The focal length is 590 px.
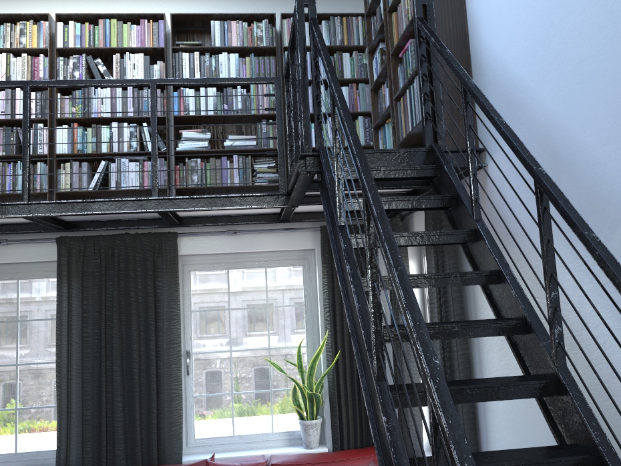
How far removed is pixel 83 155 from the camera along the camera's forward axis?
4604 millimetres

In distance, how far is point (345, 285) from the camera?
2.32 meters

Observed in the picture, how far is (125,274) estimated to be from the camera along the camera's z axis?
4.70m

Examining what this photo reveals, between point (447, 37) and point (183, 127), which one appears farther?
point (183, 127)

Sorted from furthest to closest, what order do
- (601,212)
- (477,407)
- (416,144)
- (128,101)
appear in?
(128,101), (416,144), (477,407), (601,212)

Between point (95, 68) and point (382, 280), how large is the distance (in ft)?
12.6

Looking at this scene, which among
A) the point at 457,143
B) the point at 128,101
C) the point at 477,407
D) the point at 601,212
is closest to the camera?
the point at 601,212

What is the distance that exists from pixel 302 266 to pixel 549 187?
11.1 ft

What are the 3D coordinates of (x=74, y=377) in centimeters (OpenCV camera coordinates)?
(-180, 110, 455)

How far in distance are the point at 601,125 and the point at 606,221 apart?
1.08ft

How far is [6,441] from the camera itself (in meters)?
4.71

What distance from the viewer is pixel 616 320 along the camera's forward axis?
2.00 m

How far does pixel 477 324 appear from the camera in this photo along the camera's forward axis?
2010 mm

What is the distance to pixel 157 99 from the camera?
4.70m

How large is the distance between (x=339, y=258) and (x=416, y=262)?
7.73ft

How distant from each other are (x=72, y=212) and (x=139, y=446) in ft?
6.19

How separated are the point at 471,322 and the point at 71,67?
3930 millimetres

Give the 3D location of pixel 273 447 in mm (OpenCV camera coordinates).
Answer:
(-301, 1745, 4879)

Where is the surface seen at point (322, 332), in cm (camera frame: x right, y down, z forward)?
(10, 81, 490)

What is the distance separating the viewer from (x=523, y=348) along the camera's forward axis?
206 cm

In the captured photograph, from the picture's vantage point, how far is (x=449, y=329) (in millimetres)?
2011

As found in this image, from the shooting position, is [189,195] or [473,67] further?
[189,195]
